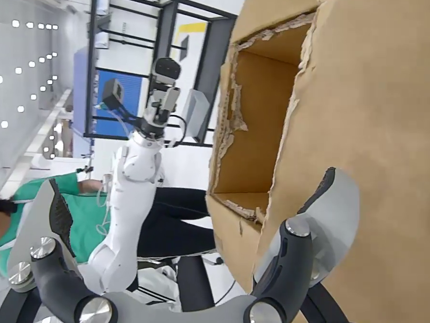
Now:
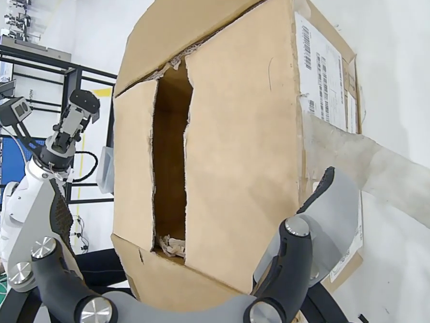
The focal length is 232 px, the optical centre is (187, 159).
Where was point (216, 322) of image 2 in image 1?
on the gripper
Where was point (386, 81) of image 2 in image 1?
out of view
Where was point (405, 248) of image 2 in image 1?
out of view
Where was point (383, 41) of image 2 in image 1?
out of view
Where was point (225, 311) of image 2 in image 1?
on the gripper
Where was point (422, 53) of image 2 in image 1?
out of view
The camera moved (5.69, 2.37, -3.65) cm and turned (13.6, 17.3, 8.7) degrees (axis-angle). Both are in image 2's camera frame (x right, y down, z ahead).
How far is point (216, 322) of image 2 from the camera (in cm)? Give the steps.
Match in image 1: it moves with the camera, so can't triangulate
Depth by eye: about 5.8 cm
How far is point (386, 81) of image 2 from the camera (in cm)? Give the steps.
Match in image 1: out of view, so can't triangulate
Depth by eye: about 22.8 cm
